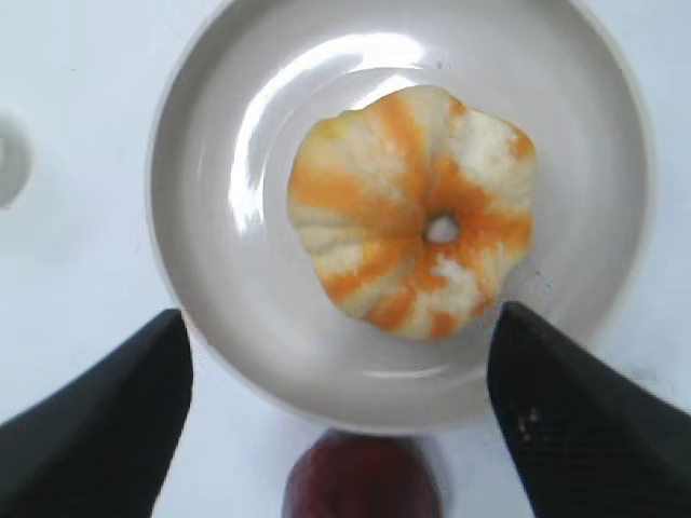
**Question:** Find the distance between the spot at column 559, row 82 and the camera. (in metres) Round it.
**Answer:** 0.23 metres

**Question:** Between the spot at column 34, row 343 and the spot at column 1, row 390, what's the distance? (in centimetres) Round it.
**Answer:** 4 centimetres

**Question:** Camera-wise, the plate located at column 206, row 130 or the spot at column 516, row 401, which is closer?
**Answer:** the spot at column 516, row 401

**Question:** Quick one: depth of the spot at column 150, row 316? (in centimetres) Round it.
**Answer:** 29 centimetres

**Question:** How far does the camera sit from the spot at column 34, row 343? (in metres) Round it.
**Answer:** 0.31 metres

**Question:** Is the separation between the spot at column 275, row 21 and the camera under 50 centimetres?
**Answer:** yep

